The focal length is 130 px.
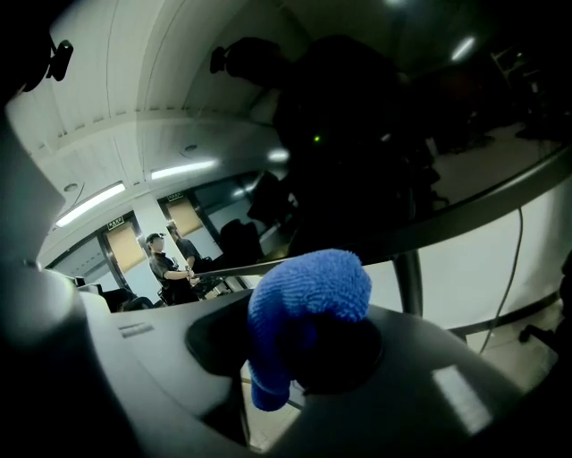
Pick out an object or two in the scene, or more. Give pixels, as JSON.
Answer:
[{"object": "blue cloth", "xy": [303, 304]}]

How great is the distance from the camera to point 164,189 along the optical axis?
2.024m
